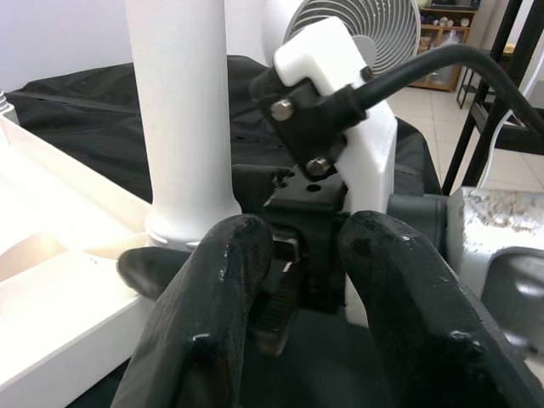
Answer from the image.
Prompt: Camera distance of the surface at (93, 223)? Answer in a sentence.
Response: Looking through the camera, the surface at (93, 223) is about 25.8 centimeters away.

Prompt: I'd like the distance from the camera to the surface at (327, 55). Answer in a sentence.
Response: The surface at (327, 55) lies at roughly 10.7 centimeters from the camera.

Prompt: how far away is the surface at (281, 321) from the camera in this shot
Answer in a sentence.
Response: By my estimate, the surface at (281, 321) is 11.7 centimeters from the camera.

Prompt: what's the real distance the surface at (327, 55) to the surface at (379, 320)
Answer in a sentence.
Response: The surface at (327, 55) and the surface at (379, 320) are 7.8 centimeters apart.

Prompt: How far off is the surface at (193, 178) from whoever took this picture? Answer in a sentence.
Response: From the viewpoint of this photo, the surface at (193, 178) is 15.8 centimeters away.

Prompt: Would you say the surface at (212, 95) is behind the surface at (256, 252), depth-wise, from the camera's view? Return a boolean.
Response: true

